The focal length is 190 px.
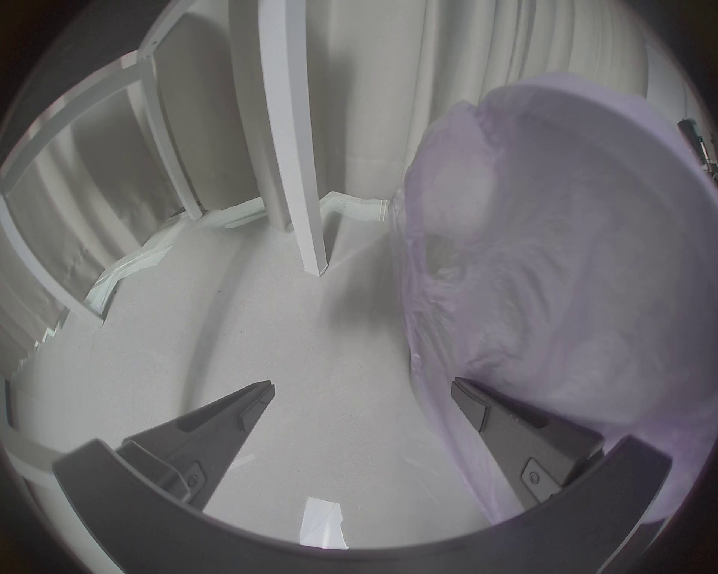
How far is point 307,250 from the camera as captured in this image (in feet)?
0.784

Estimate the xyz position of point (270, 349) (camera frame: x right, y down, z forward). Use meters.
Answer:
(-0.109, 0.077, 0.220)

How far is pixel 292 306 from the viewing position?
0.253 m

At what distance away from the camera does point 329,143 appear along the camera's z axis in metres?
0.296

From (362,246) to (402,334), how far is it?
0.161 meters

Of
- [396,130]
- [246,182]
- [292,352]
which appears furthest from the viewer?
[246,182]

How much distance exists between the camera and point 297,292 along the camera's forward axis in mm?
266

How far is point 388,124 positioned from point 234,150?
27.3cm

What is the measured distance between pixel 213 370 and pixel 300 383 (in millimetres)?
122

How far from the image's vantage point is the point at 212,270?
0.955 feet

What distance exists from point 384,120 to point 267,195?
8.81 inches

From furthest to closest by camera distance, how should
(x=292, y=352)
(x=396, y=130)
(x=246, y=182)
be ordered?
(x=246, y=182), (x=396, y=130), (x=292, y=352)

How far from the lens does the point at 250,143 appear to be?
0.199 metres

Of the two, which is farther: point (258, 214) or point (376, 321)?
point (258, 214)

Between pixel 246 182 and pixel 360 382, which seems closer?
pixel 360 382

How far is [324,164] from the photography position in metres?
0.330

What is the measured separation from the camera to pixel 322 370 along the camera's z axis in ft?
0.682

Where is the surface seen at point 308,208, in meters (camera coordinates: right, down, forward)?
(-0.052, -0.082, 0.188)

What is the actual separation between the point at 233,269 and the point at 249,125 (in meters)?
0.220

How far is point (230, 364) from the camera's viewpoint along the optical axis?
0.207 metres

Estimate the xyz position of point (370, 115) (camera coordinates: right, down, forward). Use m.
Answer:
(0.018, -0.276, 0.247)

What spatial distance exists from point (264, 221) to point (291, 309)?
0.216 m

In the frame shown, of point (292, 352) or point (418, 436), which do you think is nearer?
point (418, 436)
